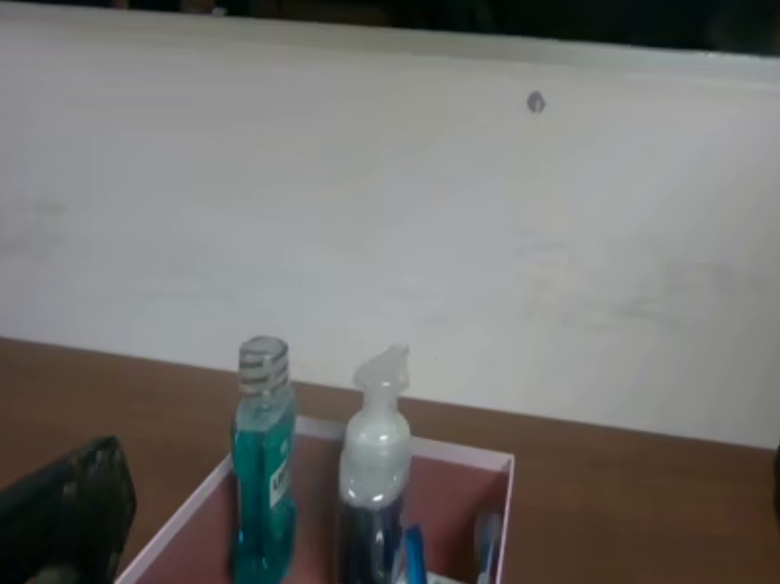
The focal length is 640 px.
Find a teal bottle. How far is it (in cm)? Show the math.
Location: (261, 555)
Endpoints: (234, 464), (291, 464)
Apparent size = 291 − 234 = 57 px
Real size ≈ 3.8 cm
Distance = focal length × real size ÷ apparent size = 640 × 3.8 ÷ 57 = 42.7 cm
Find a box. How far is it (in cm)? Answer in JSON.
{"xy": [457, 475], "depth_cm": 47.1}
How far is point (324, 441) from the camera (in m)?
0.49
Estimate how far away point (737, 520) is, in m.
0.56
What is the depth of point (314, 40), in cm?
63.3
